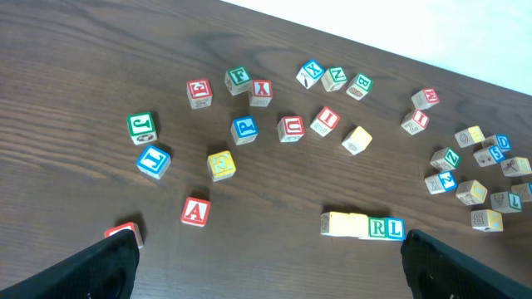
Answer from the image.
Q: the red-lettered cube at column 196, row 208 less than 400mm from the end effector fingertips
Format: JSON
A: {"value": true}
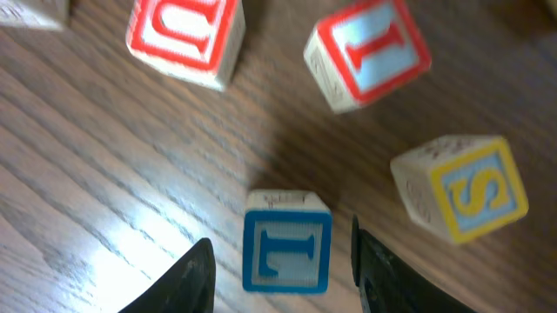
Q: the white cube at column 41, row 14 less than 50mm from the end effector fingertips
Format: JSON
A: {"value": false}
